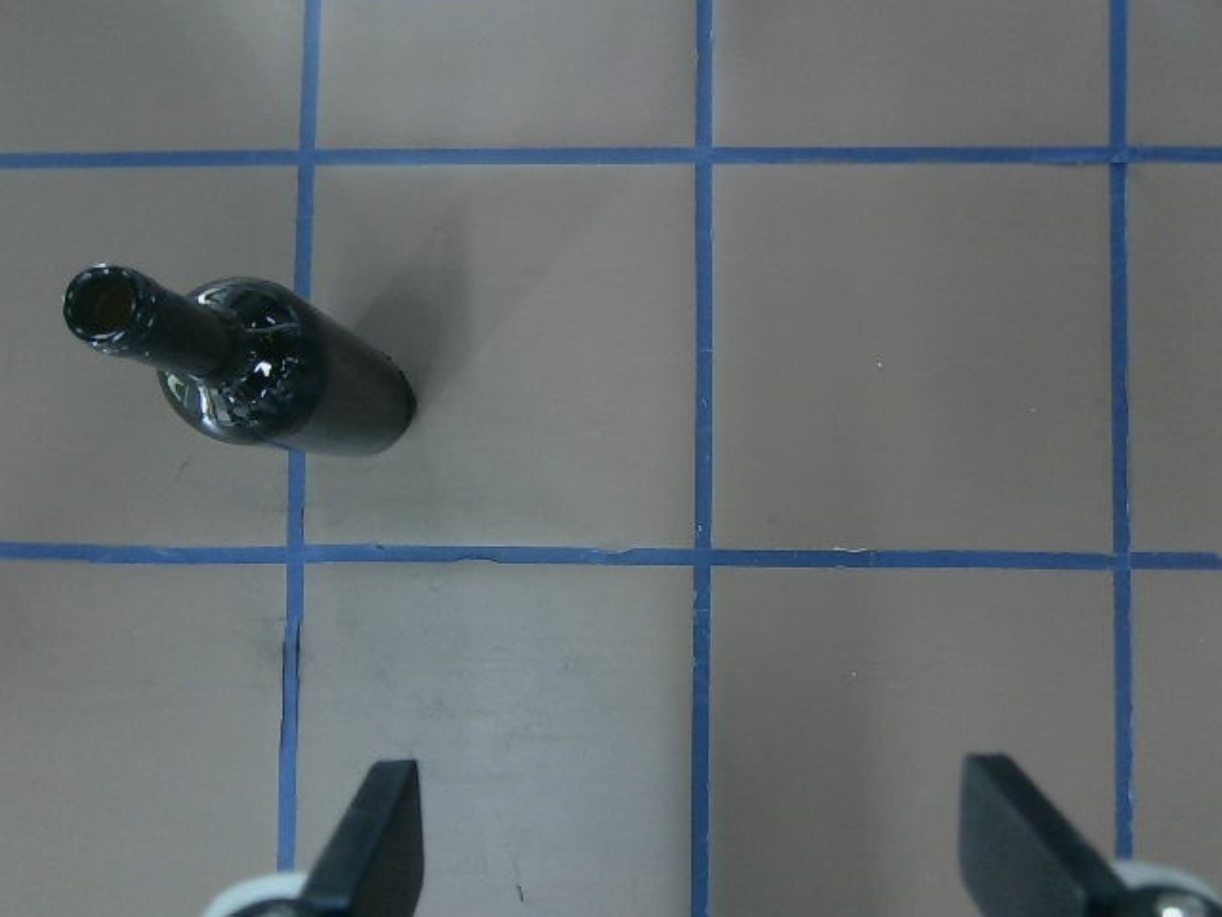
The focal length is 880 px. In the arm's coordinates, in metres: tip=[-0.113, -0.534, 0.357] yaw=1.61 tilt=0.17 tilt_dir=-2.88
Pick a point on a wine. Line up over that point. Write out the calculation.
Wine: at (270, 373)
Spot straight below the gripper: (662, 598)
Offset right in the image ≈ -0.157 m
Offset up in the image ≈ 0.107 m
Image right, in the arm's axes = (cos(yaw), sin(yaw)) = (cos(1.61), sin(1.61)) = (-0.039, 0.999)
Image up, in the arm's axes = (-sin(yaw), cos(yaw)) = (-0.999, -0.039)
Move = offset right × image right + offset up × image up = -0.157 × (-0.039, 0.999) + 0.107 × (-0.999, -0.039) = (-0.101, -0.161) m
Target = tip + move = (-0.113, -0.534) + (-0.101, -0.161) = (-0.214, -0.695) m
Distance to move = √((-0.101)² + (-0.161)²) = 0.190 m
Already lined up (within 0.02 m)? 0.190 ≥ 0.02, so no
